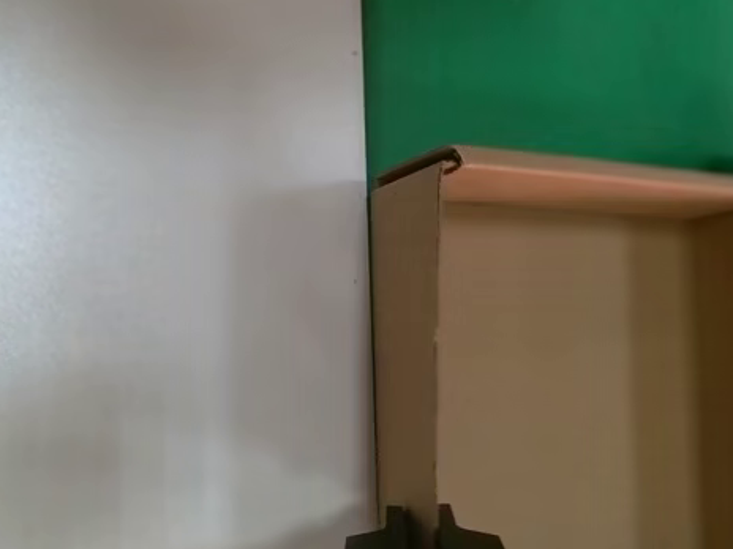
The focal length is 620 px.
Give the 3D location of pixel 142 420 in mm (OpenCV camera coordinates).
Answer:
(-67, 44, 185)

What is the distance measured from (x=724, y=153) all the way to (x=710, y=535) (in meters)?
0.21

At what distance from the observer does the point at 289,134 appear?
0.713 ft

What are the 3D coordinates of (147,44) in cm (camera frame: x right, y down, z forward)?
(-6.8, -7.1, 19.6)

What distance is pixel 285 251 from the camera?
213mm

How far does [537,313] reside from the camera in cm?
24.9

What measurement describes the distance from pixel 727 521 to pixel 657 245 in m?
0.13

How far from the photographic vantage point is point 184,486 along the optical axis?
0.19m

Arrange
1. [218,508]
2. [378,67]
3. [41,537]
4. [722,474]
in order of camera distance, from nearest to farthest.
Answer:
[41,537]
[218,508]
[378,67]
[722,474]

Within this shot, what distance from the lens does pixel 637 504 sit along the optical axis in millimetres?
267

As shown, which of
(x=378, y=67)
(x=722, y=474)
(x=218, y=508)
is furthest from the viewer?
(x=722, y=474)

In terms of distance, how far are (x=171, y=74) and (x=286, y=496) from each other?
142mm

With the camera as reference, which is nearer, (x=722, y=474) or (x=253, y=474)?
(x=253, y=474)

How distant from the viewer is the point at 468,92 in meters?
0.26

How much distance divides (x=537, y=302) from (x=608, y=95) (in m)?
0.12

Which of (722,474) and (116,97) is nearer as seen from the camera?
(116,97)

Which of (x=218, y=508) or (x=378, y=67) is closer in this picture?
(x=218, y=508)

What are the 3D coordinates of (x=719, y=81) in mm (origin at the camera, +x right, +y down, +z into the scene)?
(200, -110, 350)

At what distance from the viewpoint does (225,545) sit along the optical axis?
0.19 meters

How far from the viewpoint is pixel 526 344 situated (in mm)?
246

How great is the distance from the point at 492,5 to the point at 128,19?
0.15 m

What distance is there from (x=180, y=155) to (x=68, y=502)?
0.357 feet

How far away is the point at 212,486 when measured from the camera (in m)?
0.19
